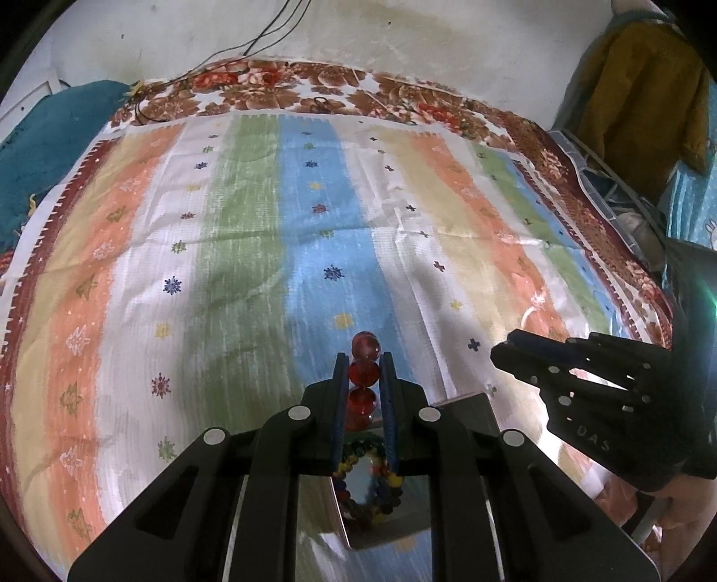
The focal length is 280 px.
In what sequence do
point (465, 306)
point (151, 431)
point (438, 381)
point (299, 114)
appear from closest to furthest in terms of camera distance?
point (151, 431), point (438, 381), point (465, 306), point (299, 114)

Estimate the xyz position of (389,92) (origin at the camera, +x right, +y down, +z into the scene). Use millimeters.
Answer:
(78, -615, 665)

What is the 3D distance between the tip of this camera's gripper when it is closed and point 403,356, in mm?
156

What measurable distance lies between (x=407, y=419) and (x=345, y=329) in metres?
0.204

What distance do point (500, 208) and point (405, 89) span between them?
1.727 ft

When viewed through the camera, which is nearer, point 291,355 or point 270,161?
point 291,355

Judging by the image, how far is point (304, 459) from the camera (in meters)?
0.064

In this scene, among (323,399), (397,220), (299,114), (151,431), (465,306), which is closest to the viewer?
(323,399)

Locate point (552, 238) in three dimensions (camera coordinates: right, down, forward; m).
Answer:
(0.440, -0.133, 0.523)

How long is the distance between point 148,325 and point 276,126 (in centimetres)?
46.5

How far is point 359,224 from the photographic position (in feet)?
1.196

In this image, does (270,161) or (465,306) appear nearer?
(465,306)

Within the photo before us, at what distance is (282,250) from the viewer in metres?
0.313

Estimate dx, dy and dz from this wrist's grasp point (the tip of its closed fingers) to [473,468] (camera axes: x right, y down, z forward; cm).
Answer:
(2.8, 0.8, -7.6)

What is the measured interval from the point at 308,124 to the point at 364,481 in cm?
62.6

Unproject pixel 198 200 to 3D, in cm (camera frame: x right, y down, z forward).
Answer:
(-23.2, -13.4, 32.2)

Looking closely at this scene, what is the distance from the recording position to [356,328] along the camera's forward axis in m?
0.284

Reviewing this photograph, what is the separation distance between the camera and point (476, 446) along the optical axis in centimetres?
6.7

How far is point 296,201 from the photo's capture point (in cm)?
36.5

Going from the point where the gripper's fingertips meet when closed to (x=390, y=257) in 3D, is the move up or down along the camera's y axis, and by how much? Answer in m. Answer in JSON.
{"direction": "up", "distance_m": 0.083}

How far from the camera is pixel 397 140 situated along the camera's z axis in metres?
0.552

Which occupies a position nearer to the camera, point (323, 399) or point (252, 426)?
point (323, 399)

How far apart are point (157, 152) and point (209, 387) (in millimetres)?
457

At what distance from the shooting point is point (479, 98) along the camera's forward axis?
804 millimetres

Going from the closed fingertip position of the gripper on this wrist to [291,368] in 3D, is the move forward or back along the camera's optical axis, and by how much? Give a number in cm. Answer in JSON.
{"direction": "forward", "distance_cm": 11.2}

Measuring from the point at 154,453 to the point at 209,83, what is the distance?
86.5 centimetres

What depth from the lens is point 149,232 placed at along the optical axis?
27.3 cm
